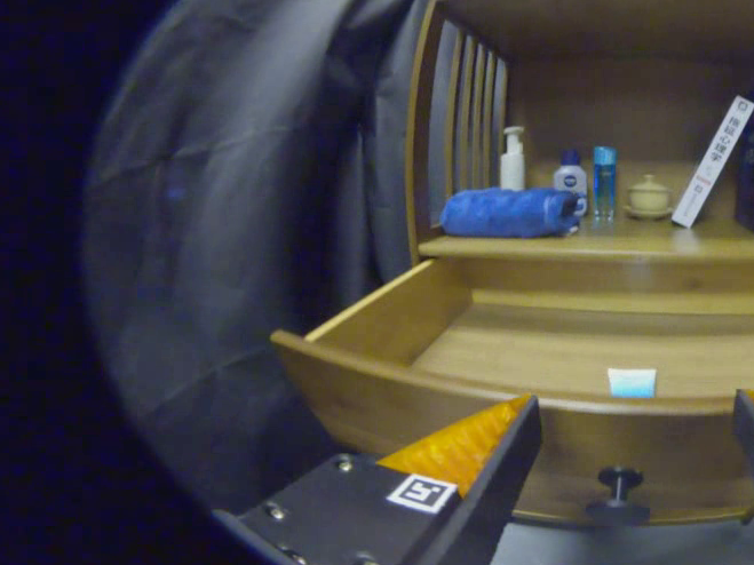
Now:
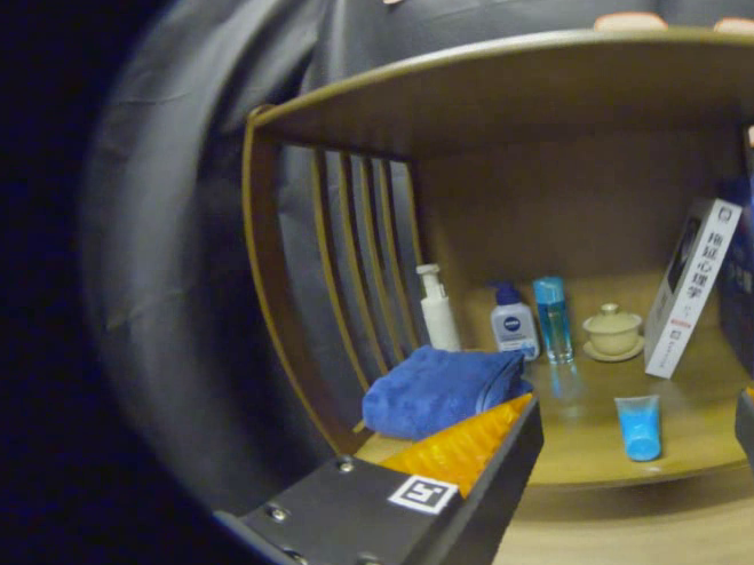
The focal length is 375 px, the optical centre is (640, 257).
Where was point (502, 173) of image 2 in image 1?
[580, 79]
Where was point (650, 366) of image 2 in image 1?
[675, 215]
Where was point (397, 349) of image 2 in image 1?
[475, 185]
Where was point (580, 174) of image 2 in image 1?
[640, 86]
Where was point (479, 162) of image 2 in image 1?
[563, 70]
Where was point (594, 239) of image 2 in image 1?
[643, 133]
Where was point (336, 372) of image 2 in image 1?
[393, 233]
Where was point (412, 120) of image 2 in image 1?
[537, 19]
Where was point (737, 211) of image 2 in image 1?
[751, 105]
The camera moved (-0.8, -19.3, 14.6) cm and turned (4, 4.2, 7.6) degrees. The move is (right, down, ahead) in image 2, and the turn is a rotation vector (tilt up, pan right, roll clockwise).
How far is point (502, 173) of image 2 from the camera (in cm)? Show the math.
In image 1: (580, 79)
Lens distortion: too large to triangulate
Estimated depth ≈ 53.7 cm
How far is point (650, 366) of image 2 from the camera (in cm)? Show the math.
In image 1: (675, 215)
Lens distortion: too large to triangulate
Estimated depth ≈ 44.3 cm
